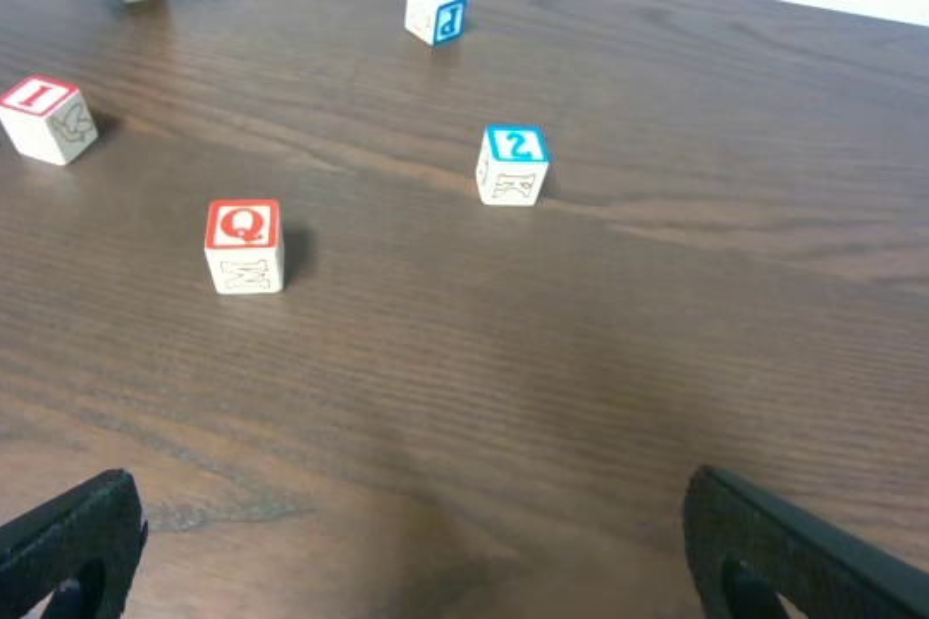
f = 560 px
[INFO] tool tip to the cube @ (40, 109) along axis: 22 cm
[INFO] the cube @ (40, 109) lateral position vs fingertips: left: 18 cm
